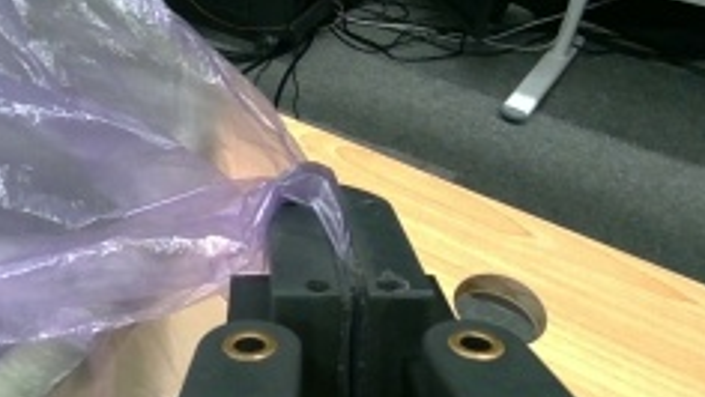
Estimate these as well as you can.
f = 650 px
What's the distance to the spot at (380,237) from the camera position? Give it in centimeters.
9.4 centimeters.
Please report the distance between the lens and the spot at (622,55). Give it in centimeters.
195.7 centimeters.
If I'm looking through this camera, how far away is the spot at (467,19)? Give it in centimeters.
173.4 centimeters.
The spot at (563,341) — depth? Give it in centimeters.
35.5 centimeters.
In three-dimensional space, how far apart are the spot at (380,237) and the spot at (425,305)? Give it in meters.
0.016 meters.
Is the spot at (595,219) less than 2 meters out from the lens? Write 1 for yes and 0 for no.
1
